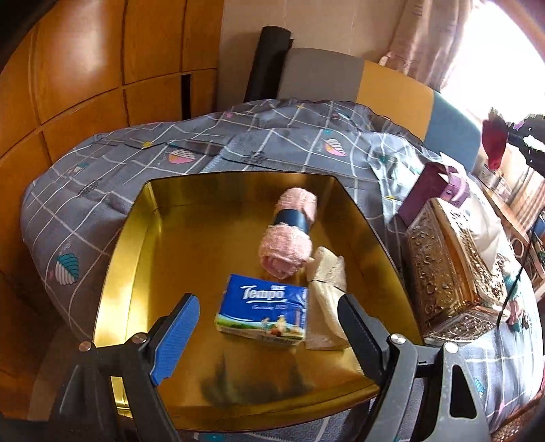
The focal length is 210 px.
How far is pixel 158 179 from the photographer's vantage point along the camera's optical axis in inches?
9.94

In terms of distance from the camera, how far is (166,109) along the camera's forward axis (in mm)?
824

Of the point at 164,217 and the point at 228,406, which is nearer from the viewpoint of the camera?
the point at 228,406

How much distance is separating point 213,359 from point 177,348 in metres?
0.104

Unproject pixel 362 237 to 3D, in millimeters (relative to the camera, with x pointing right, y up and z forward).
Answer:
(116, -1, 238)

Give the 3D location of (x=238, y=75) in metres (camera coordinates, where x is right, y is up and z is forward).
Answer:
(-0.191, 1.053, 1.049)

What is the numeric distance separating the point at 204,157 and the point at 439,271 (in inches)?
17.35

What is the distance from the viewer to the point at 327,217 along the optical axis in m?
0.306

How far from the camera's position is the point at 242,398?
0.140 meters

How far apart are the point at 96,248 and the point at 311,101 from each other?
92.9 centimetres

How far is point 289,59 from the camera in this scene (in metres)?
0.752

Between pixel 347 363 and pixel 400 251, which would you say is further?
pixel 400 251

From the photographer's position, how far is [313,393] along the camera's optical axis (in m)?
0.145

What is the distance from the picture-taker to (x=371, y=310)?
0.676ft

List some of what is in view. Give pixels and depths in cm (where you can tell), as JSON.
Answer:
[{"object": "ornate gold box", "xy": [449, 268]}, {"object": "bed", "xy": [102, 183], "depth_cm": 32.5}, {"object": "headboard", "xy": [391, 88], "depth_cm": 66.2}, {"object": "gold tray", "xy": [112, 272], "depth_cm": 15.8}]

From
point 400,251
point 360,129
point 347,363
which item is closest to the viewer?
point 347,363

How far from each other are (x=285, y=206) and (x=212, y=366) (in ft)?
0.647

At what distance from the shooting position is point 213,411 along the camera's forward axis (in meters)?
0.128
